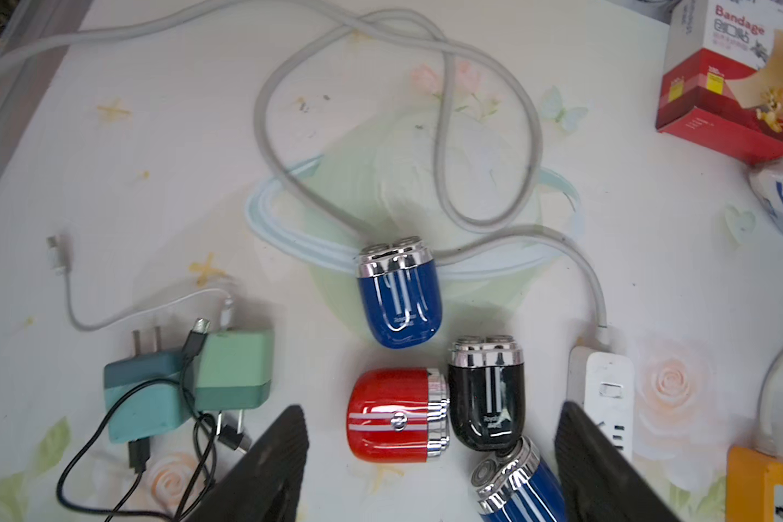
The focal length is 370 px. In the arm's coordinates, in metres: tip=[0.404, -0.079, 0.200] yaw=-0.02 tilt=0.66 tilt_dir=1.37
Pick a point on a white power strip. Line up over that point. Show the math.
White power strip: pixel (600, 378)
Where the gripper would land: (403, 342)
Offset right in the picture ≈ 0.149 m
Offset up in the picture ≈ -0.029 m
Picture right, in the arm's axes = (cos(yaw), sin(yaw)) = (cos(-0.02), sin(-0.02)) = (1.000, -0.020)
Picture up, in the arm's axes = (-sin(yaw), cos(yaw)) = (0.020, 1.000)
Move = offset right × picture right + offset up × picture up = 0.149 × (1.000, -0.020) + (-0.029) × (0.020, 1.000) = (0.148, -0.032) m
New position = tip + move = (0.404, -0.079) + (0.148, -0.032) = (0.552, -0.111) m
Length of the move = √(0.148² + (-0.032)²) = 0.151 m
Lined up before the move (within 0.02 m)? 0.151 ≥ 0.02, so no
